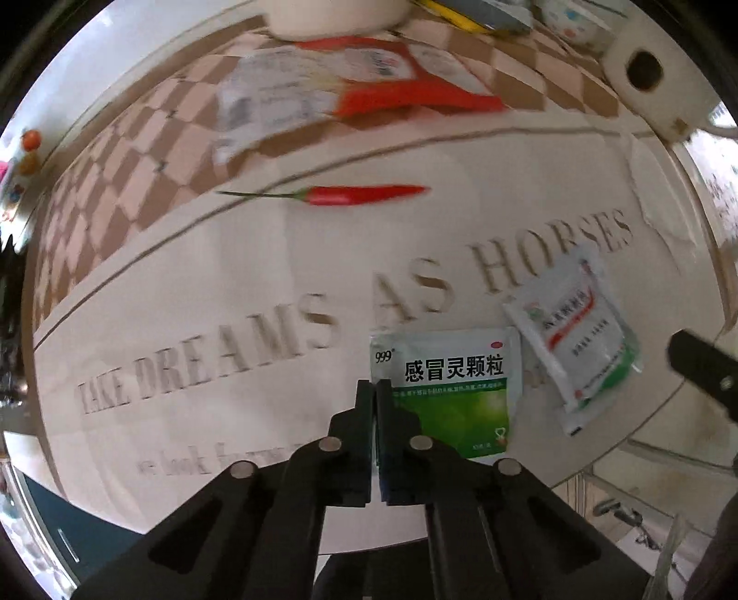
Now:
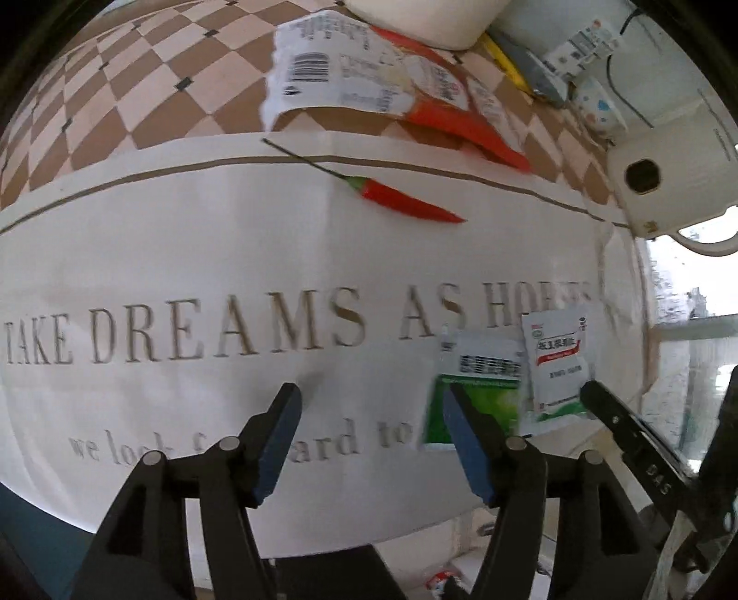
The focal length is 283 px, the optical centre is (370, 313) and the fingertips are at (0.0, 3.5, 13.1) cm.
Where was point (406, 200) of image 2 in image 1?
[357, 192]
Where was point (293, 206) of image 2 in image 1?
[256, 236]
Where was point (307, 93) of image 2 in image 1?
[239, 138]
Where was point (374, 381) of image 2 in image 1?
[357, 377]
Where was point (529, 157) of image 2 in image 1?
[500, 95]
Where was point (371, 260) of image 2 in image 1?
[332, 261]
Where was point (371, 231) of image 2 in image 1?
[328, 234]
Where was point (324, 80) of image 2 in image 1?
[248, 120]
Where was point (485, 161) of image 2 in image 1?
[444, 119]
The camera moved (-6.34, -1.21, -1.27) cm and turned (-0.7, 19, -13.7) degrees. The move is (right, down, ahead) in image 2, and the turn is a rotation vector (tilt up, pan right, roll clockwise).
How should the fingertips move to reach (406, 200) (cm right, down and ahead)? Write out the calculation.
In image 1: (357, 192)
Lens distortion: small
Without the rotation = (357, 192) rotated by (0.7, -19, 13.7) degrees = (291, 170)
Disparity in x = 291 - 406 = -115 px
Pixels from centre = 291 - 370 = -79 px
Depth = (focal length * move right - pixels from centre * move ahead) / disparity = (283 * (-6.34) - (-79) * (-1.27)) / (-115) = (-1794.22 - 100.33) / (-115) = -1894.55 / (-115) = 16.5 cm
Right of the camera: about 2.2 cm
Down from the camera: about -6.9 cm
From the fingertips = (right, down, depth) - fingertips = (2.2, -6.9, 16.5) - (0.0, 3.5, 13.1) = (2.2, -10.4, 3.4) cm
Is that point where the fingertips would close? no
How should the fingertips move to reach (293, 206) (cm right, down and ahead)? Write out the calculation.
In image 1: (256, 236)
Lens distortion: small
Without the rotation = (256, 236) rotated by (0.7, -19, 13.7) degrees = (154, 173)
Disparity in x = 154 - 293 = -139 px
Pixels from centre = 154 - 370 = -216 px
Depth = (focal length * move right - pixels from centre * move ahead) / disparity = (283 * (-6.34) - (-216) * (-1.27)) / (-139) = (-1794.22 - 274.32) / (-139) = -2068.54 / (-139) = 14.9 cm
Right of the camera: about -4.3 cm
Down from the camera: about -6.1 cm
From the fingertips = (right, down, depth) - fingertips = (-4.3, -6.1, 14.9) - (0.0, 3.5, 13.1) = (-4.3, -9.6, 1.8) cm
Is that point where the fingertips would close? no
